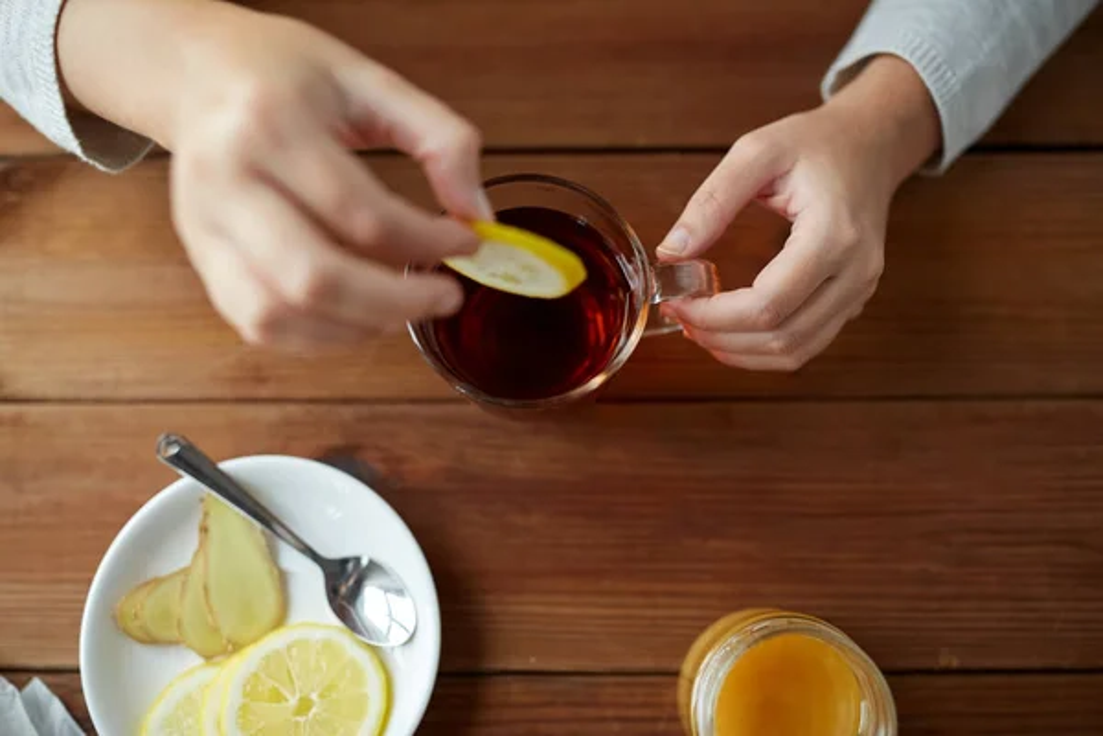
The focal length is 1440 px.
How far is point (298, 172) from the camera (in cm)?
42.8
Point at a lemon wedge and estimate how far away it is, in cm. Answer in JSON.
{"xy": [521, 264], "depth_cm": 47.5}
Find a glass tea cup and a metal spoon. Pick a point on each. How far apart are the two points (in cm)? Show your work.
Glass tea cup: pixel (568, 324), depth ~ 55.6 cm
Metal spoon: pixel (344, 576), depth ~ 56.4 cm
Offset across the image ~ 13.2 cm
Depth offset = 56.4 - 55.6 = 0.8 cm
Distance = sqrt(offset across the image**2 + depth offset**2) = sqrt(13.2**2 + 0.8**2) = 13.2 cm
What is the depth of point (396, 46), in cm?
61.3
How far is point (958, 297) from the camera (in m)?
0.595
